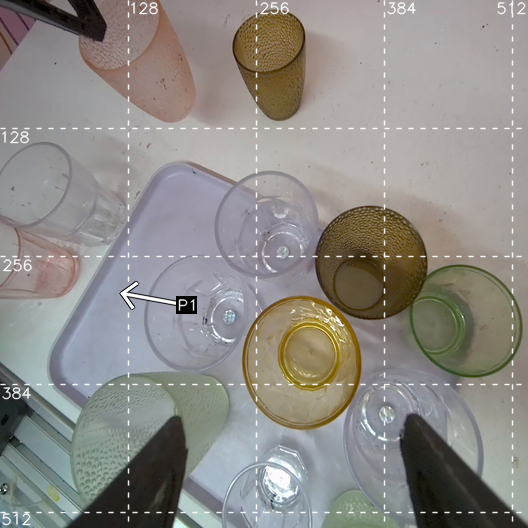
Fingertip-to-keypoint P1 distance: 30.9 centimeters.
